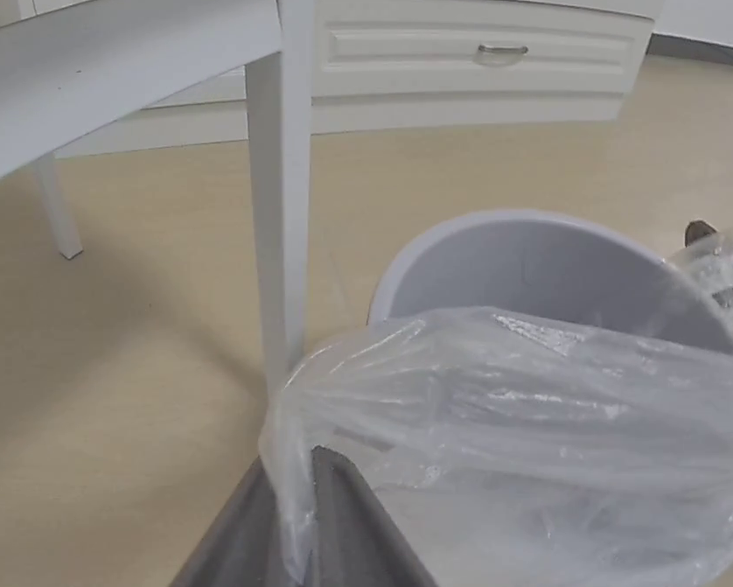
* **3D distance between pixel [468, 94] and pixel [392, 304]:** 74.5 centimeters
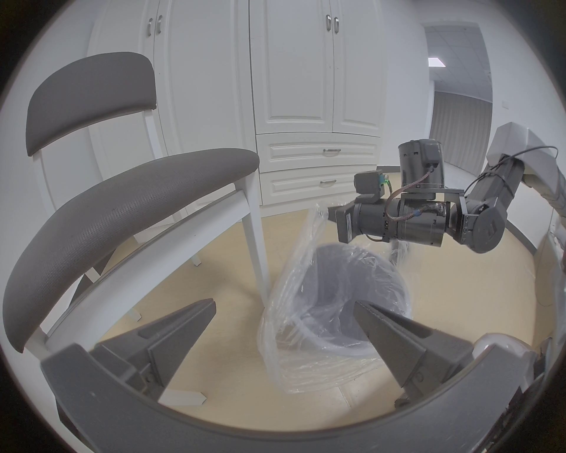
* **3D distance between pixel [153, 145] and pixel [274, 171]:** 53.3 centimeters
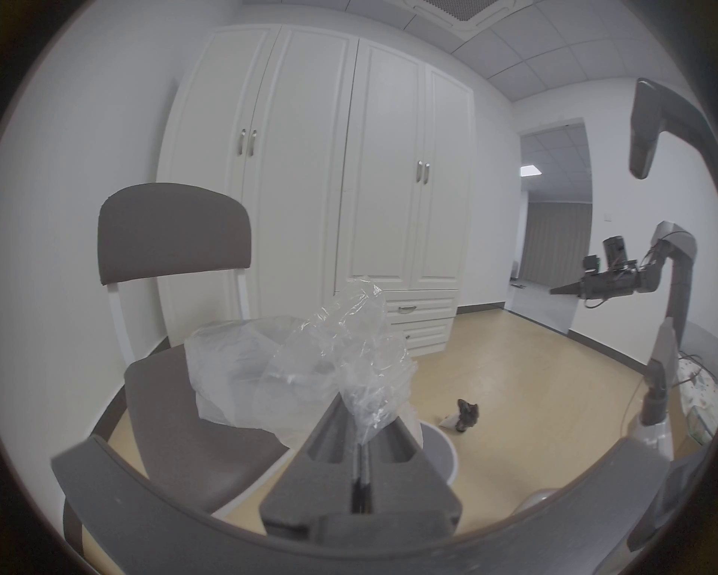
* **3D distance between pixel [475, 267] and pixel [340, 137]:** 183.7 centimeters
